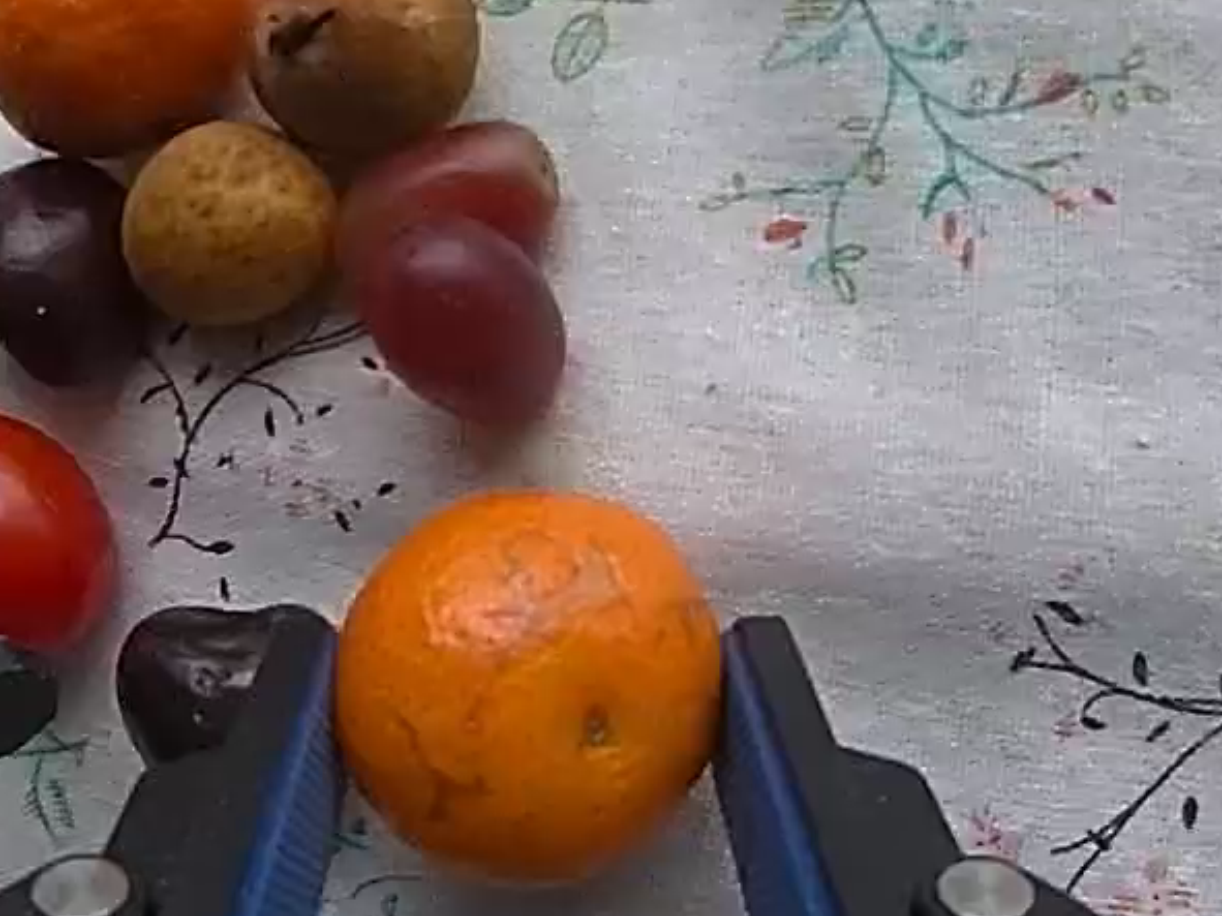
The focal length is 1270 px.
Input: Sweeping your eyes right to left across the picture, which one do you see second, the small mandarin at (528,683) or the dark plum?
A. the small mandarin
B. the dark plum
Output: B
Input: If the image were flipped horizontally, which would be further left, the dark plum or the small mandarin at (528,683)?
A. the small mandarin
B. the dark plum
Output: A
